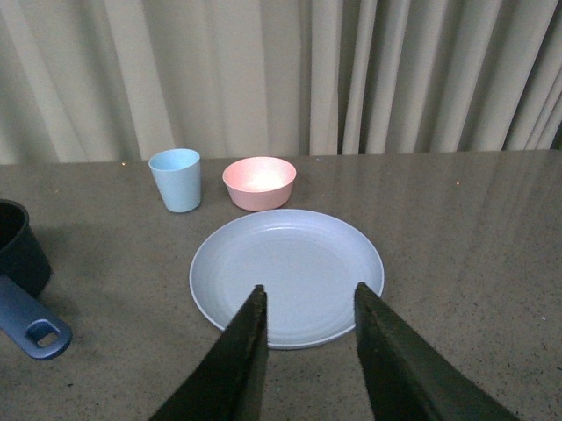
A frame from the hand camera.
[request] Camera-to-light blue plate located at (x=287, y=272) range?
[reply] It's about 43.3 centimetres away.
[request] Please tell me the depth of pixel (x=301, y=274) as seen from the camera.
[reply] Pixel (x=301, y=274) sits about 43.0 centimetres away.
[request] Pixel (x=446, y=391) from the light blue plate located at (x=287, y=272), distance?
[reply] Somewhere around 37.5 centimetres.
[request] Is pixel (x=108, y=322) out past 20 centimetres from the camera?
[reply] yep
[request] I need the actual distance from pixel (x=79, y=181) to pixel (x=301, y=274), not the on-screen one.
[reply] Just about 48.5 centimetres.
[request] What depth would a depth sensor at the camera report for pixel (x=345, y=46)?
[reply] 62.5 centimetres, roughly.
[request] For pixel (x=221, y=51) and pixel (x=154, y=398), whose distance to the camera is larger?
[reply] Looks like pixel (x=221, y=51).
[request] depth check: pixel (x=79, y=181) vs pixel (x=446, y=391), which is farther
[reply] My answer is pixel (x=79, y=181).
